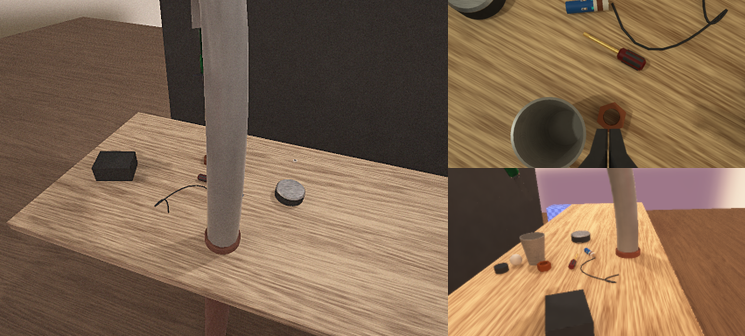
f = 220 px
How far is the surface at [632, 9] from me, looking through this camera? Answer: 14 in
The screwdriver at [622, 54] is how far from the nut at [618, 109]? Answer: 3 in
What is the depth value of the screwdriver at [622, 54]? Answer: 13 in
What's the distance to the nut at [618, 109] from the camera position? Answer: 13 in
